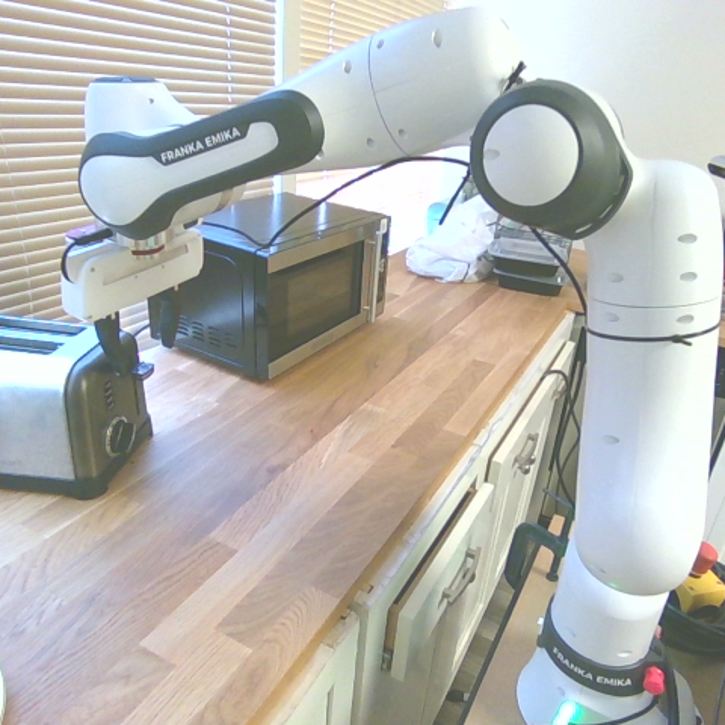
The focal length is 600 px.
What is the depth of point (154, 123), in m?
0.628
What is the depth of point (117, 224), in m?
0.563
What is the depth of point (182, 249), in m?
0.787
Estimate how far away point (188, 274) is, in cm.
81.1
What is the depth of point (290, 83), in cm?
50.1
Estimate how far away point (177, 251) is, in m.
0.780
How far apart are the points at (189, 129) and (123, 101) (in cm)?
15.9
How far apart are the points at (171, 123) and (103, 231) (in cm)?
15.1
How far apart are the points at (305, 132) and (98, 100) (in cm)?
27.4
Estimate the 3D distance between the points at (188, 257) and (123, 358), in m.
0.157
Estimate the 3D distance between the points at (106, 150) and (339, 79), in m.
0.222
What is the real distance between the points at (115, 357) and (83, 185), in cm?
26.9
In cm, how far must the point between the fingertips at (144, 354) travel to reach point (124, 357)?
4.9
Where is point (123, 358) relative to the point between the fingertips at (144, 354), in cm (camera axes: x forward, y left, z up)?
-5.0, 0.4, -0.6
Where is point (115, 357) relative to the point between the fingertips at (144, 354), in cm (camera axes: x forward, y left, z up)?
-5.5, 1.2, -0.5
